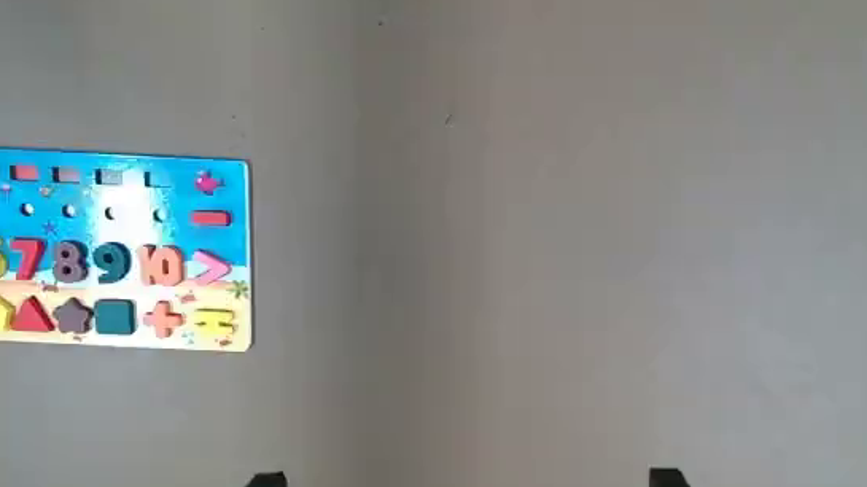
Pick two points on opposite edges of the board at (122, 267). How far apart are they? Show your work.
True size: about 18.0 cm
Edge pixels: (119, 346), (128, 154)
Apparent size = sqrt((128 - 119)^2 + (346 - 154)^2) = 192 px
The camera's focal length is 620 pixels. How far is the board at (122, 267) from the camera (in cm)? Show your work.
Distance from the camera = focal length * true size / apparent size = 620 * 18.0 / 192 = 58.1 cm
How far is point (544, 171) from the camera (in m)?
0.553
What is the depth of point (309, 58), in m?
0.540
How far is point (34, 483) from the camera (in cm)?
60.1
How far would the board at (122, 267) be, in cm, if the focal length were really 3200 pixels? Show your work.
Distance from the camera = focal length * true size / apparent size = 3200 * 18.0 / 192 = 300.0 cm
